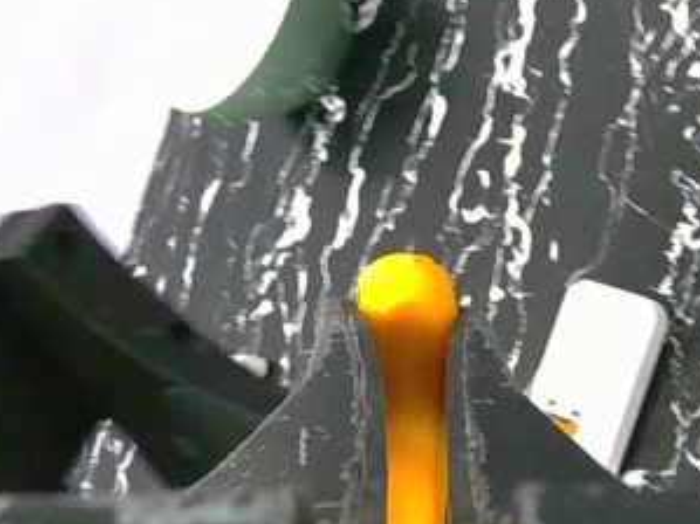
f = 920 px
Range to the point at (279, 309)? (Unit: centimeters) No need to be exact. It's about 60 centimeters away.
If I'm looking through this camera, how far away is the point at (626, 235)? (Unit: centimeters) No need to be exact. Roughly 41 centimeters.
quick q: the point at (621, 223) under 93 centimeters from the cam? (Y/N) Y
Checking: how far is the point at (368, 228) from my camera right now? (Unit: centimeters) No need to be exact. About 55 centimeters from the camera.
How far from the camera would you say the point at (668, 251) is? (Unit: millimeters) Roughly 390 millimeters from the viewpoint.
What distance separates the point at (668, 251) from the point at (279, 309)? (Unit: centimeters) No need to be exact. About 28 centimeters apart.
